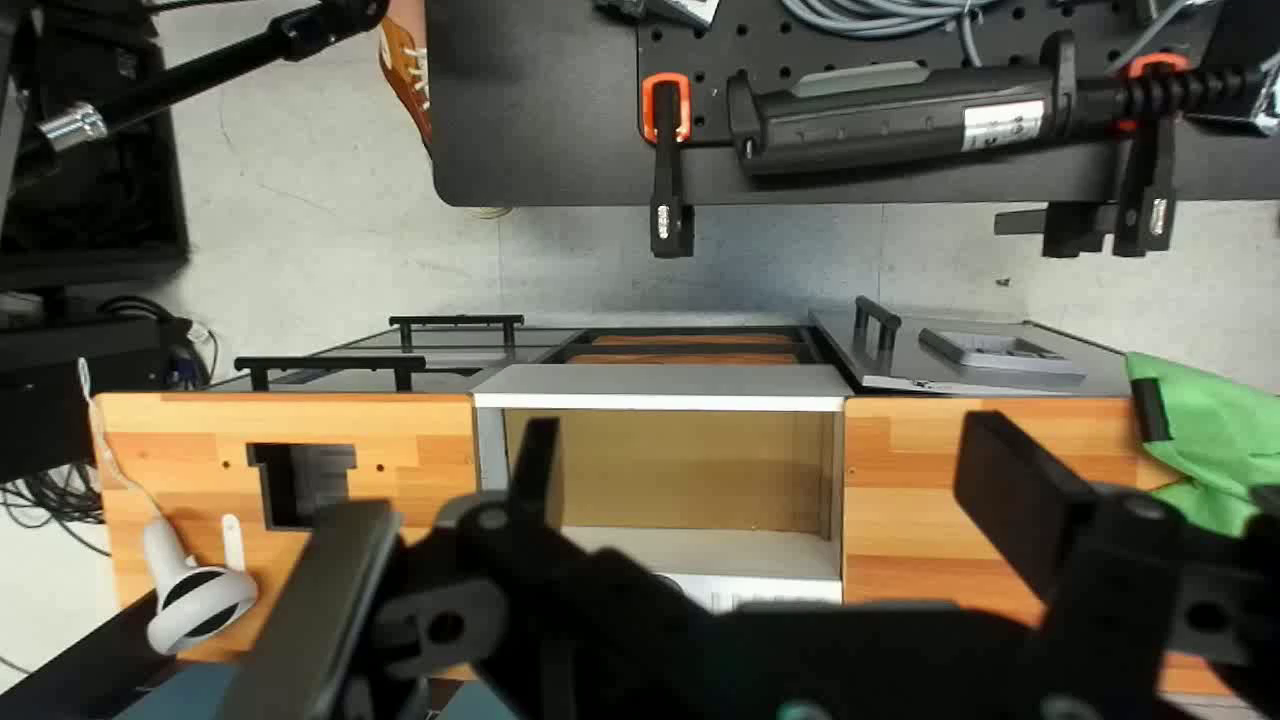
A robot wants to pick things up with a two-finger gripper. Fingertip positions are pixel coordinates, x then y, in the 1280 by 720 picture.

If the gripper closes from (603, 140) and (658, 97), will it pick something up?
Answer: No

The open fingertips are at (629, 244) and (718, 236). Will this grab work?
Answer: Yes

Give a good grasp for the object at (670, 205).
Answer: [[642, 166], [696, 163]]

